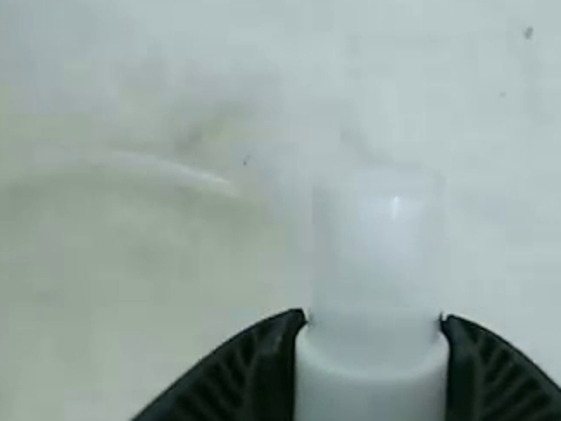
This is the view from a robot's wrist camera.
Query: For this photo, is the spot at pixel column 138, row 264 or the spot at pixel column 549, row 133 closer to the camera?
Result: The spot at pixel column 549, row 133
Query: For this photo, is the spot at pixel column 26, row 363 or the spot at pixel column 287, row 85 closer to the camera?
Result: The spot at pixel column 287, row 85
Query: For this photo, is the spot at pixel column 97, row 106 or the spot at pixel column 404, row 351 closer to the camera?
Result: The spot at pixel column 404, row 351
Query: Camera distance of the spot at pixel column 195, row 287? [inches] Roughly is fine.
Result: 7 inches
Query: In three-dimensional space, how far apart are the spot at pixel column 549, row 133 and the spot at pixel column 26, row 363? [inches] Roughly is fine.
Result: 5 inches
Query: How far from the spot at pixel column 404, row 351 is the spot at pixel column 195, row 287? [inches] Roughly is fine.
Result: 3 inches
